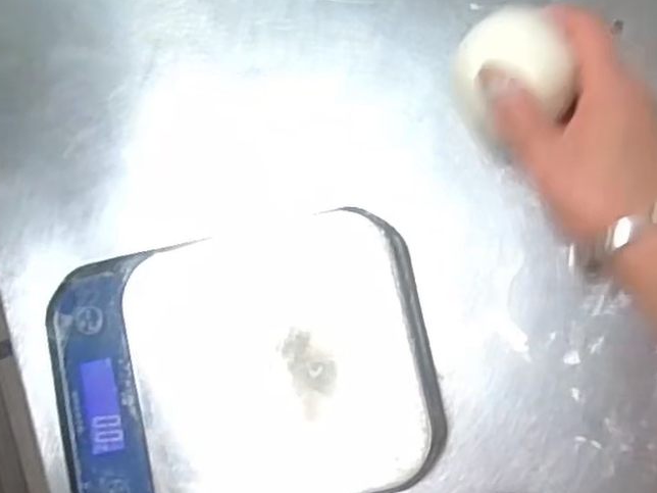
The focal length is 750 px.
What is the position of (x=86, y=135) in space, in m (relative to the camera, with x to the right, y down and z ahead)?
(-0.143, -0.068, 0.470)

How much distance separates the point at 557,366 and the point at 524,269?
0.058 meters

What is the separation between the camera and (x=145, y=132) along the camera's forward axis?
46.4 cm

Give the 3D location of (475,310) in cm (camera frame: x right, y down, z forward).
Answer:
(8.7, 3.7, 42.7)

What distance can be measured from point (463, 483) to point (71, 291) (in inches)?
9.70

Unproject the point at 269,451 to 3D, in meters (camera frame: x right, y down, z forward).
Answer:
(-0.028, 0.107, 0.404)

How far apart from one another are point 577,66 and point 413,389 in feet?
0.610

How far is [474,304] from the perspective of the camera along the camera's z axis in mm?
427

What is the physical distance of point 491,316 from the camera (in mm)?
426

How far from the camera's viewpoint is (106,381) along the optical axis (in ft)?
1.428

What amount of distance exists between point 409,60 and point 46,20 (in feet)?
0.735

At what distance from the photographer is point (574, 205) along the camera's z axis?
315 mm

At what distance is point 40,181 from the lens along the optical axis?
1.539 feet

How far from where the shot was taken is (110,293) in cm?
43.6

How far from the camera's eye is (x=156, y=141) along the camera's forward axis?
0.463 meters

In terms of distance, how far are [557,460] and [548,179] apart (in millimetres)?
178

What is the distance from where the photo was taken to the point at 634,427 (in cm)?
40.2
